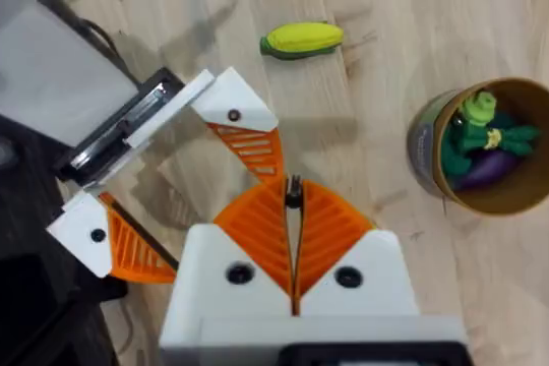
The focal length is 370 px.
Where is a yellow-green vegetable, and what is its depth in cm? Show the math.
Location: (300, 40)
Edge pixels: (260, 44), (342, 37)
Size in pixels = sqrt((342 - 260)**2 + (44 - 37)**2) = 82 px
Physical size ~ 9.1 cm
Depth = focal length * physical size / size in pixels = 370 * 9.1 / 82 = 41.1 cm
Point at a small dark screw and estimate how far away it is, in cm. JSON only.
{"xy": [99, 234], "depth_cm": 26.2}
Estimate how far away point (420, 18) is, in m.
0.432
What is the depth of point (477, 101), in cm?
38.3
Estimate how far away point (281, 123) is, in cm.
43.8
